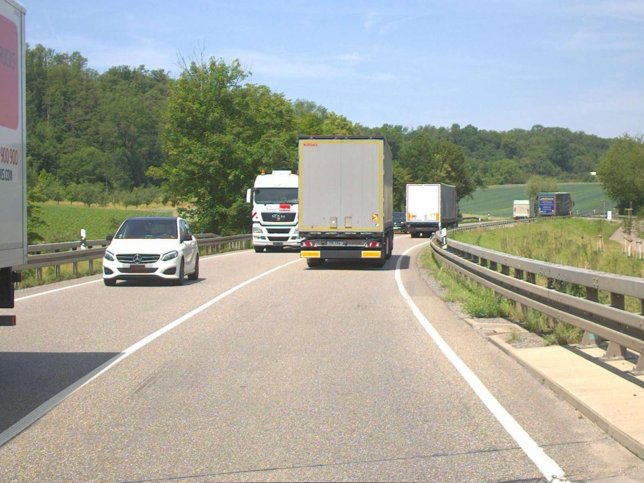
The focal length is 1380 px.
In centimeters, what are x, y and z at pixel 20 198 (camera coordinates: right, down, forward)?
(-280, -39, 1277)

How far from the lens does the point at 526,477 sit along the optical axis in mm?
8339

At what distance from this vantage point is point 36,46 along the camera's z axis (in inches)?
527

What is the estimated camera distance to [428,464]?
883 cm

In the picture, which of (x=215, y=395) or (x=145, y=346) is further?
(x=145, y=346)

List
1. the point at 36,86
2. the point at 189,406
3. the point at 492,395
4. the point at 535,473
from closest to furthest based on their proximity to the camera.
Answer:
the point at 535,473, the point at 189,406, the point at 492,395, the point at 36,86

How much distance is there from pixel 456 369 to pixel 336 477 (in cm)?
595

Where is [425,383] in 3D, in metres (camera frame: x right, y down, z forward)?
(0.96, 1.32, 12.90)

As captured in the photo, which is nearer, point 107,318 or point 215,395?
point 215,395

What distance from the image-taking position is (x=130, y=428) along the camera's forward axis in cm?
1037

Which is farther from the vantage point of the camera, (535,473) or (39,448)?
(39,448)

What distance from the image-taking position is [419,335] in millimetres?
18438

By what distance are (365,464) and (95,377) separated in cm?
498

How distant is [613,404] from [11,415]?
15.5 ft

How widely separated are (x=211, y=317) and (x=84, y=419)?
10.6 metres

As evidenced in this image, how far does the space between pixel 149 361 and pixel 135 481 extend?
21.7ft

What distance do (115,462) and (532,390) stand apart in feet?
16.3

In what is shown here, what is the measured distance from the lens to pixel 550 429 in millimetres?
10277

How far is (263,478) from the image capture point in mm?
8277

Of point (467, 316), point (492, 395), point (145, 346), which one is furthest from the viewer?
point (467, 316)

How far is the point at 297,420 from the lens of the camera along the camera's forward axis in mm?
10641

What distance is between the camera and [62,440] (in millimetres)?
9630

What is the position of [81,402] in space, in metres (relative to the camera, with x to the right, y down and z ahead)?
(-2.02, 1.34, 11.57)
